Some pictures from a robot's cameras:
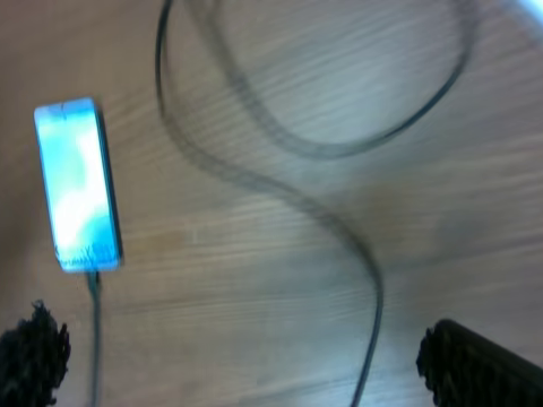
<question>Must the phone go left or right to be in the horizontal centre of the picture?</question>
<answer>Right.</answer>
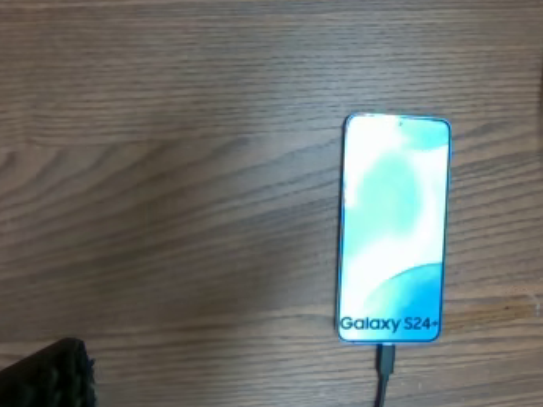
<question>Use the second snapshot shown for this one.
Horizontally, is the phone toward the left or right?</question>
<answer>Right.</answer>
